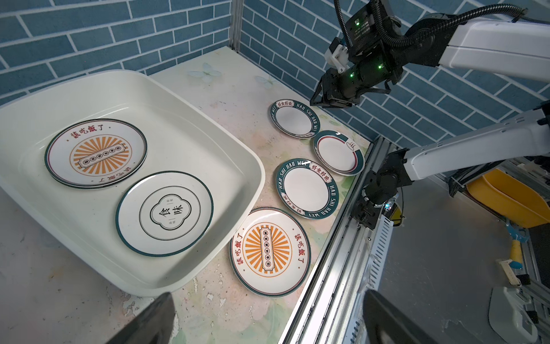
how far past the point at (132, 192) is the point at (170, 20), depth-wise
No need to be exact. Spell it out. Twenty centimetres
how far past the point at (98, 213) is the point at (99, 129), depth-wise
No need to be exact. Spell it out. Eight centimetres
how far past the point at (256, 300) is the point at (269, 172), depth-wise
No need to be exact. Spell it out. Sixteen centimetres
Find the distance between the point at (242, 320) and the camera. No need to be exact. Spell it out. Thirty-five centimetres
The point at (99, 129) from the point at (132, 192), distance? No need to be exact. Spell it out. Eighteen centimetres
